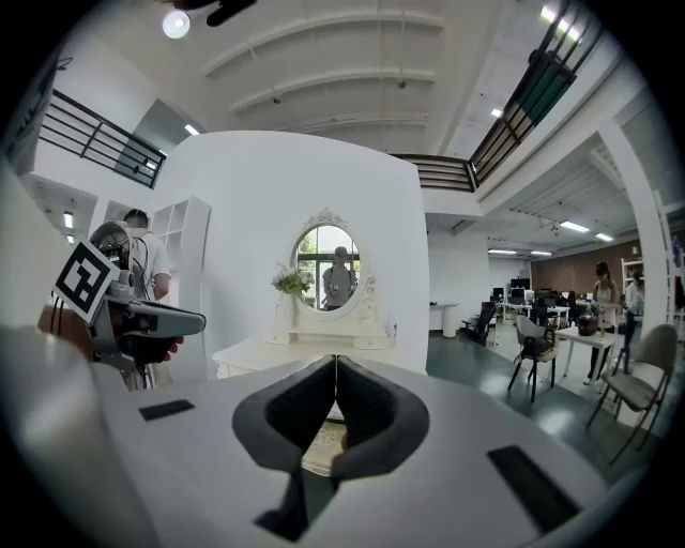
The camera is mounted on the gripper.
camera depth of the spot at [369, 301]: 0.96m
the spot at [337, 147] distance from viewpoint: 1.08m
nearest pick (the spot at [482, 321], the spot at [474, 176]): the spot at [474, 176]
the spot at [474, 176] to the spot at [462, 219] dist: 0.98m
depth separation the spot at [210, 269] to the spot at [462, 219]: 1.38m
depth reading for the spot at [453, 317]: 3.29m
